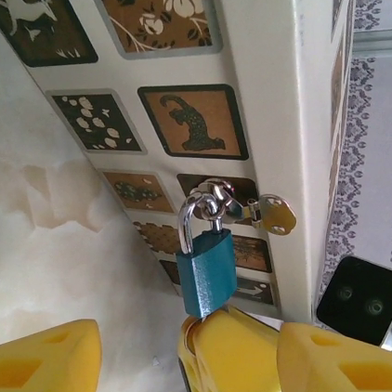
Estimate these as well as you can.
Does the small hasp at (271, 213) lie on the left-hand or right-hand side of the gripper?

right

How far away is the white box at (266, 74) from the hand's fingertips?

6.7 centimetres

How far must you still advance to be level with the small hasp at (271, 213)?

3.6 centimetres

In the end effector's frame, what's the up/down move from the current aim to the small hasp at (271, 213)?

1.8 centimetres up

